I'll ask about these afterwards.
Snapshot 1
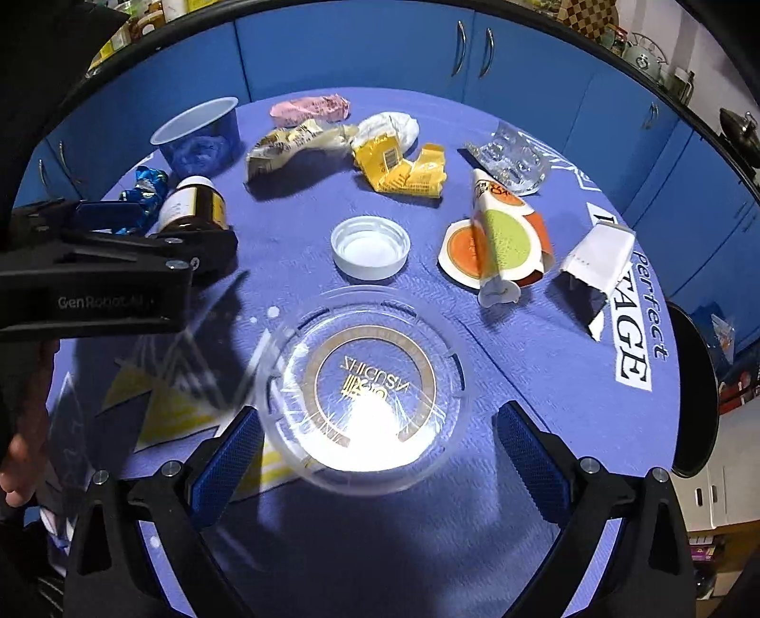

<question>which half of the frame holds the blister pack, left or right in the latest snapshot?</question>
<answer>right</answer>
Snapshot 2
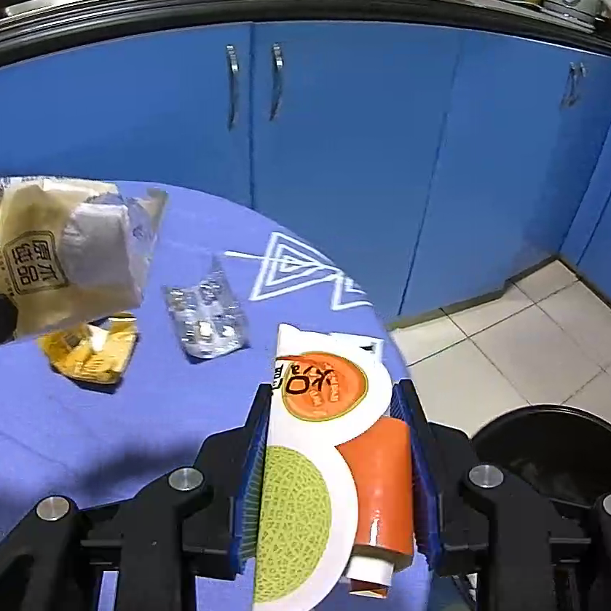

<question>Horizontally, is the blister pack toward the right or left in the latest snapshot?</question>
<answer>left</answer>
